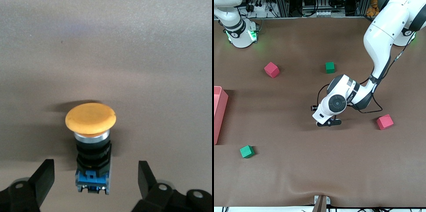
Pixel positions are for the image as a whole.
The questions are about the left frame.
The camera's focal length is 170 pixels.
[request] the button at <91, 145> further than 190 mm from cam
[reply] No
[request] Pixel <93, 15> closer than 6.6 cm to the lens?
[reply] No
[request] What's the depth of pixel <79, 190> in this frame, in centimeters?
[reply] Approx. 15.6 cm
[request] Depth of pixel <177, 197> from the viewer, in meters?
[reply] Approx. 0.105 m
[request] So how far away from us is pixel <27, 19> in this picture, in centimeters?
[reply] Approx. 12.0 cm
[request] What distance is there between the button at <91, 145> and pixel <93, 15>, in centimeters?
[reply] Approx. 9.7 cm
